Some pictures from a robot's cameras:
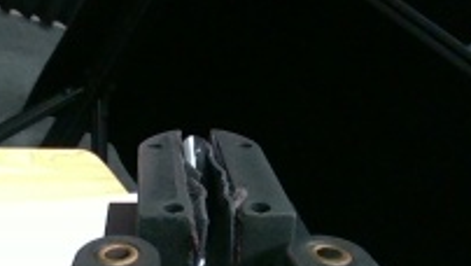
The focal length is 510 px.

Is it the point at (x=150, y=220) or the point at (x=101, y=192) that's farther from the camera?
Farther: the point at (x=101, y=192)
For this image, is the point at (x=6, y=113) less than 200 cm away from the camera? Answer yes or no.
Yes
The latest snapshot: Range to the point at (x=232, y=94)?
It's 130 cm away.
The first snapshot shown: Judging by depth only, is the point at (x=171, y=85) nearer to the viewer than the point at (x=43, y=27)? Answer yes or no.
Yes
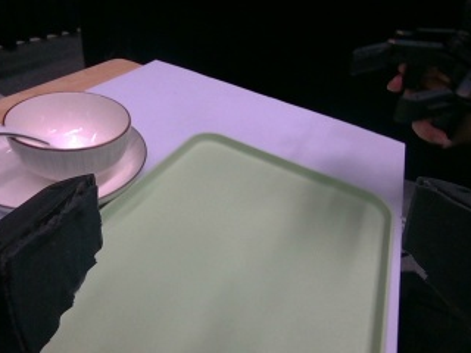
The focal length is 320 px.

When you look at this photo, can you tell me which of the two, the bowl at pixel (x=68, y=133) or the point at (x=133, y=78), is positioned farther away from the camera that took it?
The point at (x=133, y=78) sits farther back.
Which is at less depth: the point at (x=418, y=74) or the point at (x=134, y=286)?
Looks like the point at (x=134, y=286).
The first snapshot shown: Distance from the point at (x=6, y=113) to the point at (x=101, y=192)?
Close to 126 cm.
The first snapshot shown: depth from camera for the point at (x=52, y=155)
Roughly 56 cm from the viewpoint.
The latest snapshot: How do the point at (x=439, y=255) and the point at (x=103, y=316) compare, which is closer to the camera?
Pretty sure it's the point at (x=439, y=255).
